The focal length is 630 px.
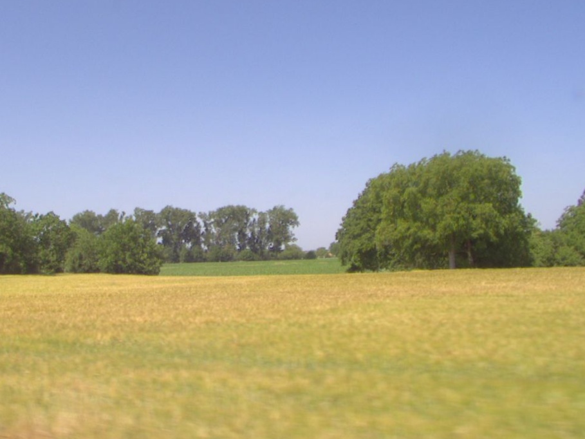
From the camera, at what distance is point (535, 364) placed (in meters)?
11.6

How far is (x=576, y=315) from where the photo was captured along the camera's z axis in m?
20.8

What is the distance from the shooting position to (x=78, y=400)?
8599 mm

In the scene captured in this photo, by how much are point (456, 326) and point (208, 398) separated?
10481 mm

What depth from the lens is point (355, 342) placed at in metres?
13.9

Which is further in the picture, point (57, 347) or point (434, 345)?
point (57, 347)

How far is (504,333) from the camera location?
1611 centimetres

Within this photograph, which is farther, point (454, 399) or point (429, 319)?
point (429, 319)

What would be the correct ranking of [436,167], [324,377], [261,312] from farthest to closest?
1. [436,167]
2. [261,312]
3. [324,377]

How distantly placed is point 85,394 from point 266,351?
17.6 feet

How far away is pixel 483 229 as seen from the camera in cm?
8305

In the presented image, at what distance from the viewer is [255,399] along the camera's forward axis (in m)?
8.85

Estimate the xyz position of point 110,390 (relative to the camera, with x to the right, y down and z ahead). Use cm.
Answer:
(-272, 246, 904)

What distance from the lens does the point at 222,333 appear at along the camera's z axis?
696 inches

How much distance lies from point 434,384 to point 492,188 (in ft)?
255

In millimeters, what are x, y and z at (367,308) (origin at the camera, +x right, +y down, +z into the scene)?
(2772, 3273, 24848)

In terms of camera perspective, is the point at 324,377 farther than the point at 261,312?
No

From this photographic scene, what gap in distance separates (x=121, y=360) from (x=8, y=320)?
11.4 m

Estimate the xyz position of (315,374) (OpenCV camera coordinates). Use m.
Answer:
(0.37, 2.49, 10.66)

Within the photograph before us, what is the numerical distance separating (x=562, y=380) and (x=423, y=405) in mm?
3421

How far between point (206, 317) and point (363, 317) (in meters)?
4.96

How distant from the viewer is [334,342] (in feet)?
46.3

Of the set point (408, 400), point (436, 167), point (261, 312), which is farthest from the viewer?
point (436, 167)
